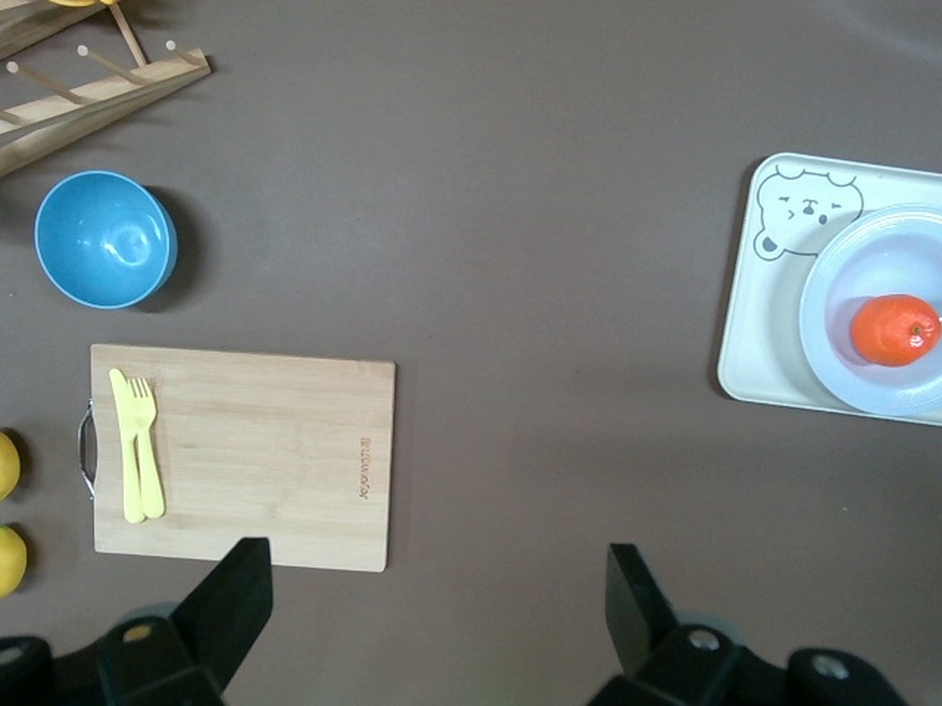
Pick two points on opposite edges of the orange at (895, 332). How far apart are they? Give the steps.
Physical size ~ 7.2 cm
Edges: (895, 294), (895, 365)
Size in the image = 365 - 294 = 71 px
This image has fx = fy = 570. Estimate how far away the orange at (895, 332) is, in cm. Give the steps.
Depth = focal length * physical size / size in the image = 570 * 7.2 / 71 = 57.8 cm
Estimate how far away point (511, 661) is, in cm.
66.7
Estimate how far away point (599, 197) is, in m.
0.607
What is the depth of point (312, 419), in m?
0.622
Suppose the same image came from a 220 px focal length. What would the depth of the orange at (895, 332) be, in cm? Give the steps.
Depth = focal length * physical size / size in the image = 220 * 7.2 / 71 = 22.3 cm
